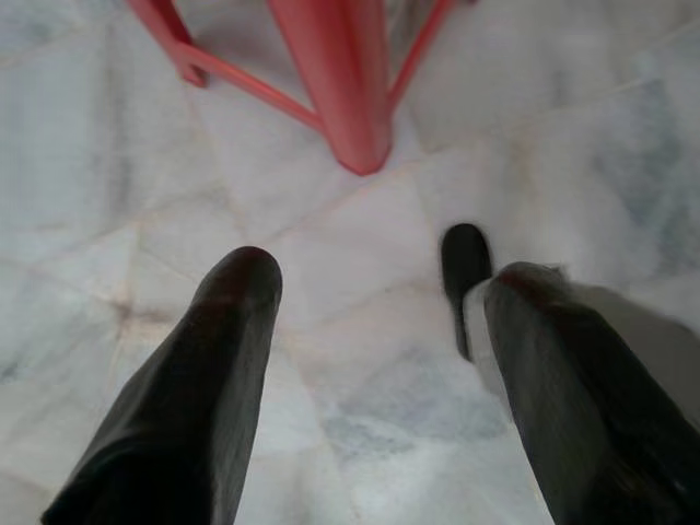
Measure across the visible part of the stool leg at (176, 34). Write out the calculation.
Physical size: about 3.5 cm
Opposite edges: (162, 45), (185, 28)
Size in the image = sqrt((185 - 162)^2 + (45 - 28)^2) = 29 px
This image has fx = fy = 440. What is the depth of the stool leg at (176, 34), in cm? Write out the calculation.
Distance from the camera = focal length * physical size / size in the image = 440 * 3.5 / 29 = 53.1 cm
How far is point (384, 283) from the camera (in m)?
0.628
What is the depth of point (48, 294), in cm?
65.9
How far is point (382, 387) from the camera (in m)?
0.633
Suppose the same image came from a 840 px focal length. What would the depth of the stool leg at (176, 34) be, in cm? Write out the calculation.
Distance from the camera = focal length * physical size / size in the image = 840 * 3.5 / 29 = 101.4 cm
